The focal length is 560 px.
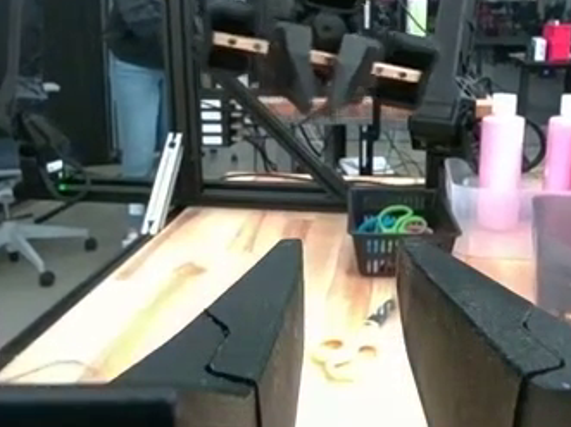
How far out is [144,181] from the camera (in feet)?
2.873

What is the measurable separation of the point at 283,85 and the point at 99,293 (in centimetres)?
28.9

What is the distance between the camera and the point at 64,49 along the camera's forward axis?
3.825 meters

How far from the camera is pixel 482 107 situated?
66.2 centimetres

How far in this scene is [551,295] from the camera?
479 mm

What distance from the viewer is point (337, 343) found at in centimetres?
47.1

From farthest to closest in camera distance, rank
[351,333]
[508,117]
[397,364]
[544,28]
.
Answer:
[544,28]
[508,117]
[351,333]
[397,364]

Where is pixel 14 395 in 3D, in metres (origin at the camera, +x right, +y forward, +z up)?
(-0.018, 0.038, -0.012)

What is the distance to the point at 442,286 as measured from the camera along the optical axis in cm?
8.8

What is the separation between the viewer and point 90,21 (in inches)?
148.02

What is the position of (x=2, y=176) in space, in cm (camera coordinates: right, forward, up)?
(-118.4, 240.3, 15.8)

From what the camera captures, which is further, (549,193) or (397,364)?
(549,193)

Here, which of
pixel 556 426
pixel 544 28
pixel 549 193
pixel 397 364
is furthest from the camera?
pixel 544 28

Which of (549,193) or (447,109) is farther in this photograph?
(447,109)

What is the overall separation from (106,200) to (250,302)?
0.827 metres

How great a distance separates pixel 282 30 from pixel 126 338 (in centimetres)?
28.4

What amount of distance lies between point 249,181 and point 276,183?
47mm

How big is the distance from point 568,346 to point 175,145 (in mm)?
736

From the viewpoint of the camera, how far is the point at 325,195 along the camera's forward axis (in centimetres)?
78.9

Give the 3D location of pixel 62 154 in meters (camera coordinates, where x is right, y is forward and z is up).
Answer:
(-0.341, 0.877, 0.093)

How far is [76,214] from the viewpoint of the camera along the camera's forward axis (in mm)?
3338

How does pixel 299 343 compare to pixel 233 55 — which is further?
pixel 233 55

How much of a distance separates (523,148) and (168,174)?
0.451m
